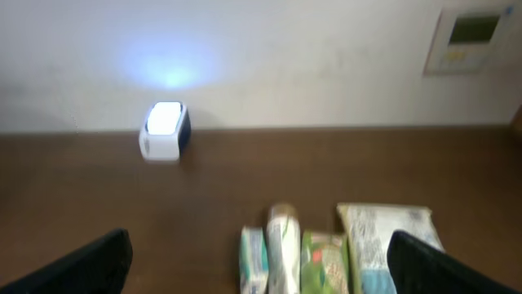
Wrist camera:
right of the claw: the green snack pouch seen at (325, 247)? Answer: yes
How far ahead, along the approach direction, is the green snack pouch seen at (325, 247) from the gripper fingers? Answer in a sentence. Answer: The approach depth from the fingertips to the green snack pouch seen at (325, 247) is about 180 mm.
